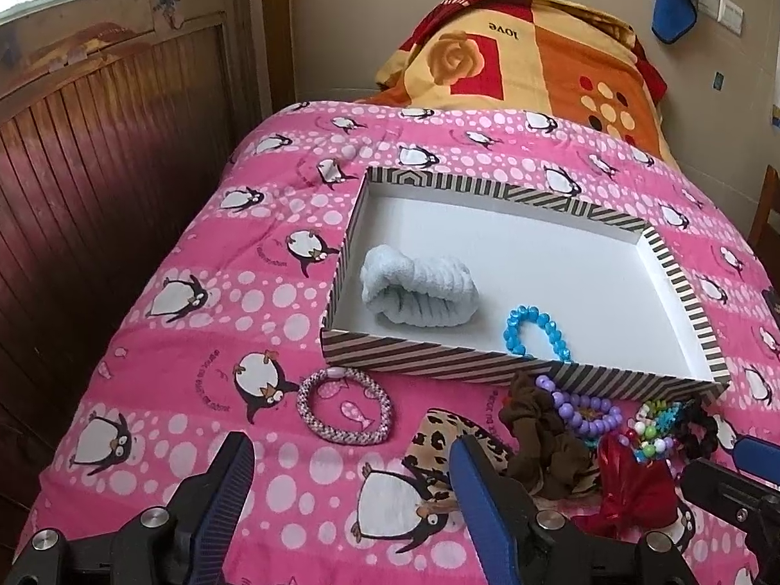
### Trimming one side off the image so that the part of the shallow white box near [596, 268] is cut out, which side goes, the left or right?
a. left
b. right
b

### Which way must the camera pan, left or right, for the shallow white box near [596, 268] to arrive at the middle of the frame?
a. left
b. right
b

